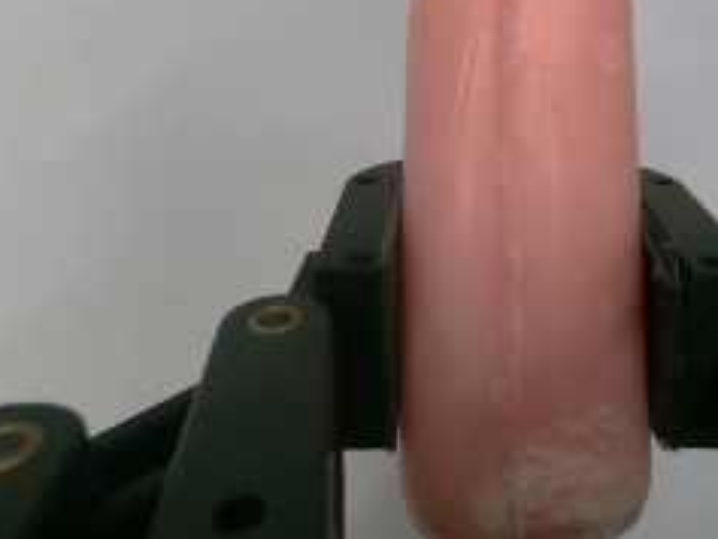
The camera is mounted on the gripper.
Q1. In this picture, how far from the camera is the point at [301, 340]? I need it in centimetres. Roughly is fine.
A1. 7

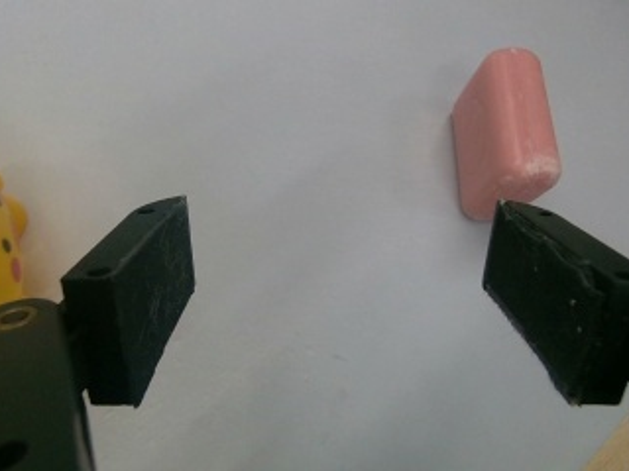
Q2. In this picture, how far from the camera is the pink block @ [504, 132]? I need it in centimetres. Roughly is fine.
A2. 20

